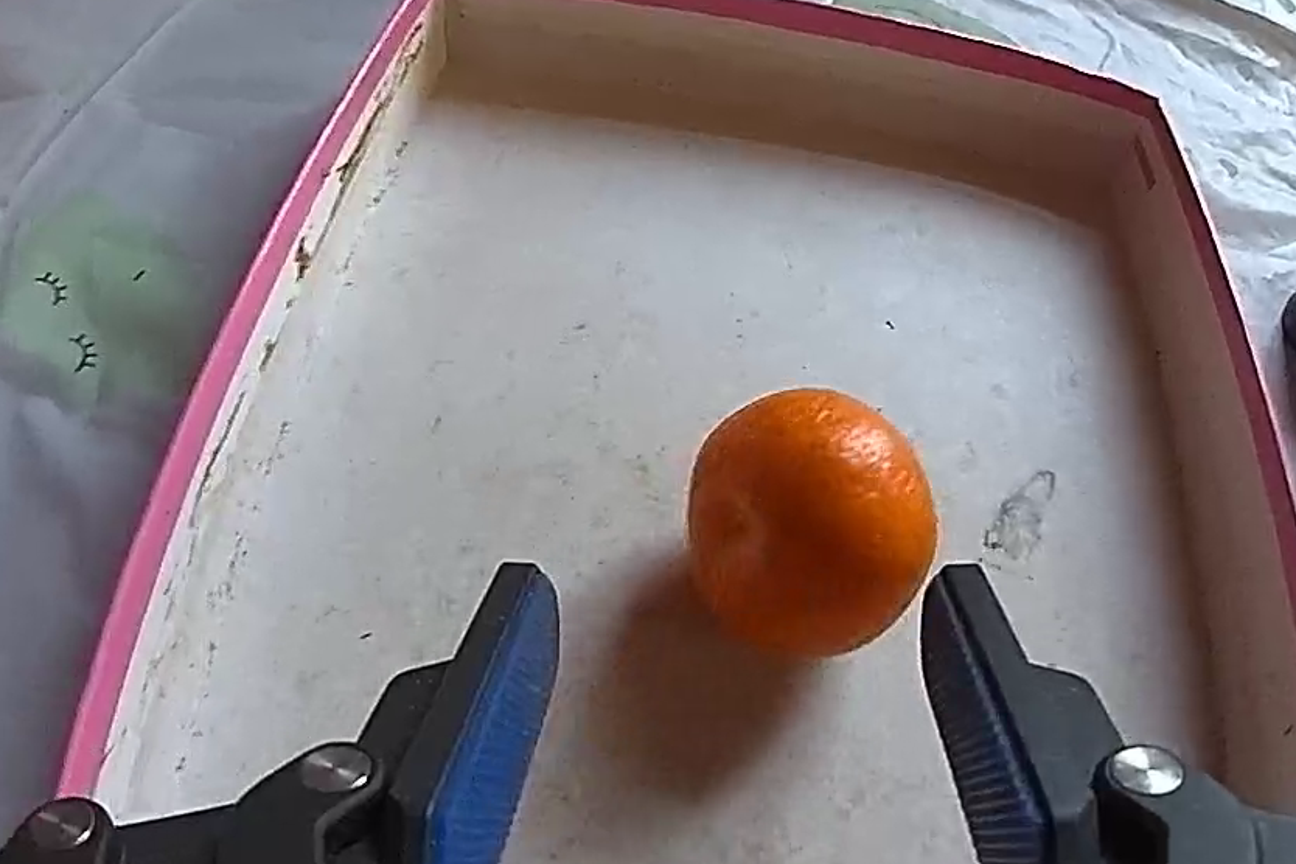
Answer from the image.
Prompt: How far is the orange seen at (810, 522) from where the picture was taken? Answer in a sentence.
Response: The distance from the camera to the orange seen at (810, 522) is 12.6 centimeters.

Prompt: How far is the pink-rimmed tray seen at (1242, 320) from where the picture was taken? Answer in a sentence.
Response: The distance from the camera to the pink-rimmed tray seen at (1242, 320) is 17.7 centimeters.

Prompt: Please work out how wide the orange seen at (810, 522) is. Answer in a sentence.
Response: The orange seen at (810, 522) is roughly 3.7 centimeters across.

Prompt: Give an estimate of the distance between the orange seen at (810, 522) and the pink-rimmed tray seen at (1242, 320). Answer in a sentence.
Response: Measured in 3D, the distance from the orange seen at (810, 522) to the pink-rimmed tray seen at (1242, 320) is 11.1 centimeters.

